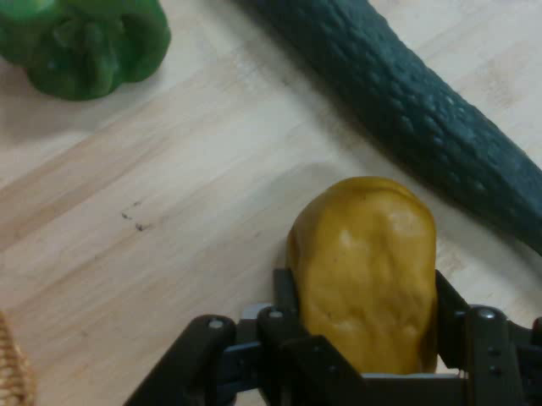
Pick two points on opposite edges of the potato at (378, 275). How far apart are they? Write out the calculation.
True span ≈ 4.4 cm
Opposite edges: (294, 277), (435, 274)
Apparent span = √((435 − 294)² + (277 − 274)²) = 141 px
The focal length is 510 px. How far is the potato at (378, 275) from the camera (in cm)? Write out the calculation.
Distance from the camera = focal length × true span ÷ apparent span = 510 × 4.4 ÷ 141 = 15.9 cm
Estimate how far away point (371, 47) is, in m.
0.21
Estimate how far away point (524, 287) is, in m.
0.23
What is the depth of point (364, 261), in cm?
16.2
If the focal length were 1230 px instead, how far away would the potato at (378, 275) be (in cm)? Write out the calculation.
Distance from the camera = focal length × true span ÷ apparent span = 1230 × 4.4 ÷ 141 = 38.4 cm
